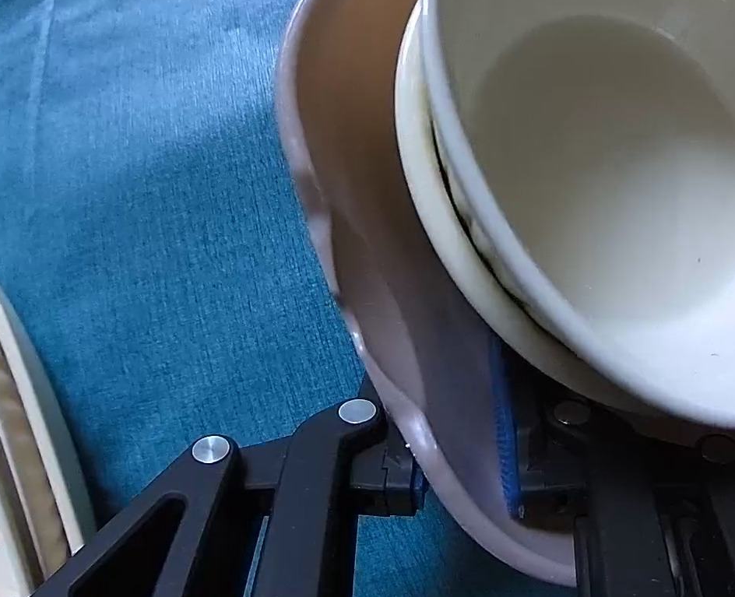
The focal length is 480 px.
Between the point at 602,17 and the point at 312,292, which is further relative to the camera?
the point at 312,292

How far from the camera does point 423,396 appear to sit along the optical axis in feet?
0.27

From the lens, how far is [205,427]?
13.7 cm

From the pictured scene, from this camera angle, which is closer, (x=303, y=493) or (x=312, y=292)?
(x=303, y=493)

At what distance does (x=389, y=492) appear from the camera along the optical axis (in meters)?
0.07

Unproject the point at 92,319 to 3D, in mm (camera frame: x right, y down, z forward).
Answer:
(-93, 12, 143)

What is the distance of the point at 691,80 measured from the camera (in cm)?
9.9

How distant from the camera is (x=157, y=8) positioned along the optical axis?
6.08 inches

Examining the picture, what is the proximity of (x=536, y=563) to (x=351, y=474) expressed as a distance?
0.04 meters

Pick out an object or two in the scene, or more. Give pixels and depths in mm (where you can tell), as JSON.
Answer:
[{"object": "blue cloth", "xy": [114, 72], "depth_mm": 152}, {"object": "brown handled dish", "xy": [349, 96]}]

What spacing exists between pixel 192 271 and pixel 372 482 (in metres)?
0.09

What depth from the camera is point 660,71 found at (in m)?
0.10

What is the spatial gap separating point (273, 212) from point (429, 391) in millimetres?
82

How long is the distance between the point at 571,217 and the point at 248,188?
0.10 meters

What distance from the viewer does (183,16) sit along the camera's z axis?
0.15 m

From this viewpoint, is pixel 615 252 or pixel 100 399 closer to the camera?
pixel 615 252

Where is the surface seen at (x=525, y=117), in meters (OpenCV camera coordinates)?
(0.036, -0.041, 0.100)

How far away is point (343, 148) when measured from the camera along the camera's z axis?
0.285ft
